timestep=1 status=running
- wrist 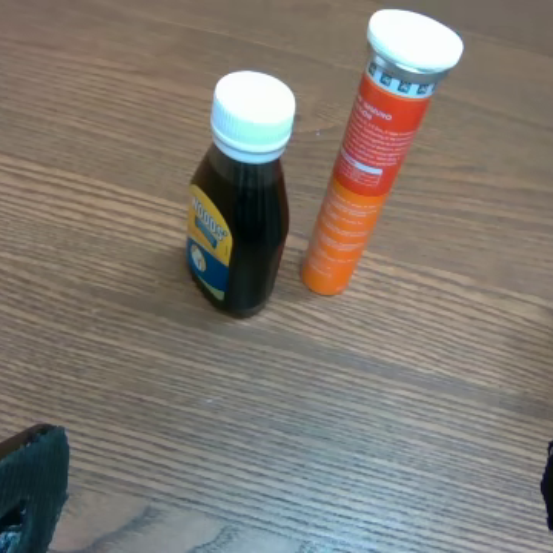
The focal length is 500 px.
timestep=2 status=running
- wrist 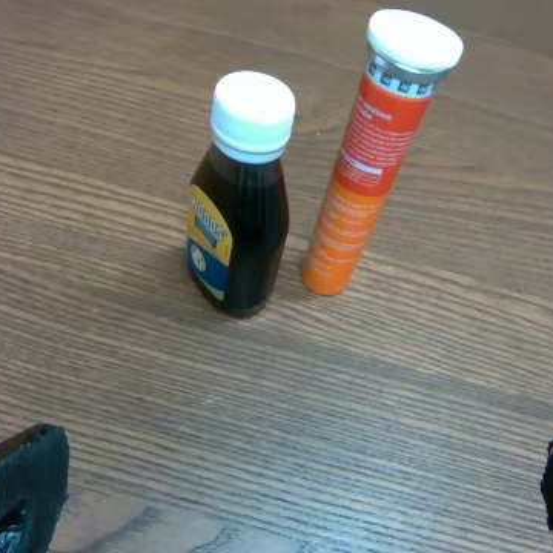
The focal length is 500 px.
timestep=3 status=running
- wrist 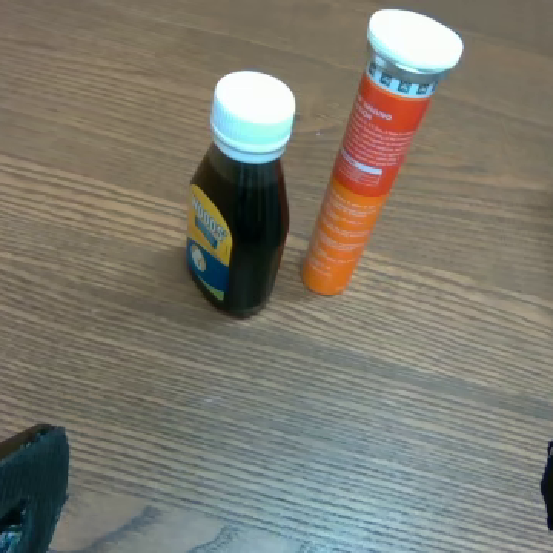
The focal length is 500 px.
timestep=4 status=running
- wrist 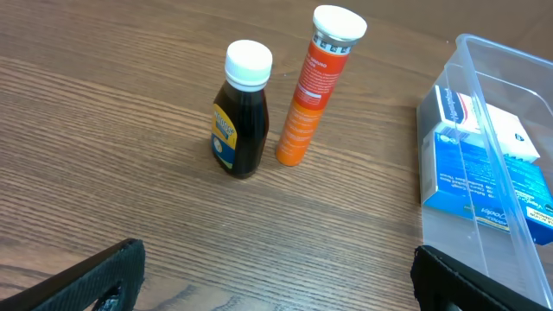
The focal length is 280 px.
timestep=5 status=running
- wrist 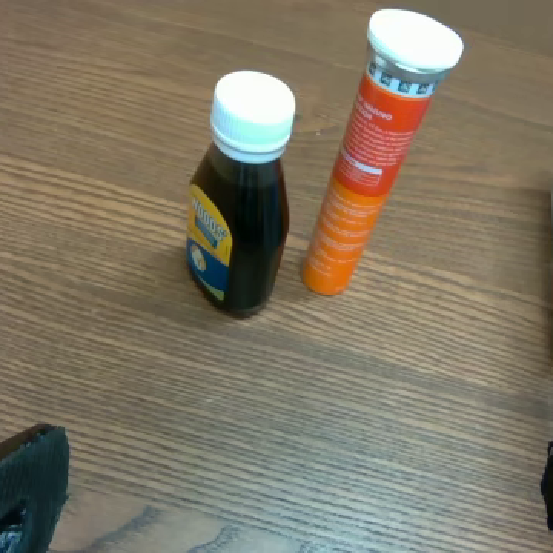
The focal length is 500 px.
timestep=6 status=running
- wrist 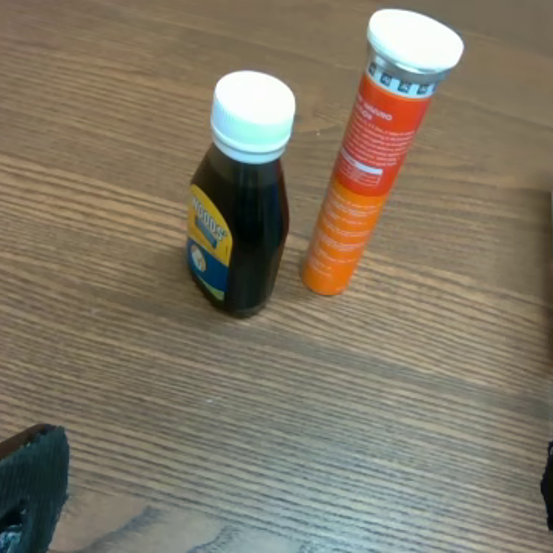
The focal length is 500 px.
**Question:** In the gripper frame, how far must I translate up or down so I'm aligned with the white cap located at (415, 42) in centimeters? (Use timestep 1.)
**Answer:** 7.0 centimeters up

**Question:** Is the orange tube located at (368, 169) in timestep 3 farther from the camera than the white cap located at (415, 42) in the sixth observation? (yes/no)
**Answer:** yes

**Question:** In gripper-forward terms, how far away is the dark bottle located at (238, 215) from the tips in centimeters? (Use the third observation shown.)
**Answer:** around 12.1 centimeters

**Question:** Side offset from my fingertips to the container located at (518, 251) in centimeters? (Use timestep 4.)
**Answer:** 14.0 centimeters right

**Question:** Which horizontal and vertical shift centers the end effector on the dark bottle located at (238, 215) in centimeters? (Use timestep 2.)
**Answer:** 2.6 centimeters left; 0.6 centimeters up

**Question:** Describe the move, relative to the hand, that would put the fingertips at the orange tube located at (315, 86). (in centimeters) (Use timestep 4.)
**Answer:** 2.8 centimeters right; 2.9 centimeters up; 13.0 centimeters forward

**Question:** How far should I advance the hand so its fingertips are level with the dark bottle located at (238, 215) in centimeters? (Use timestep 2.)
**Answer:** around 12.1 centimeters

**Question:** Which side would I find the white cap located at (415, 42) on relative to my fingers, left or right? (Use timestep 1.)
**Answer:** right

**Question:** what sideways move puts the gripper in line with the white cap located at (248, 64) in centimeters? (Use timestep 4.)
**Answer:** 1.7 centimeters left

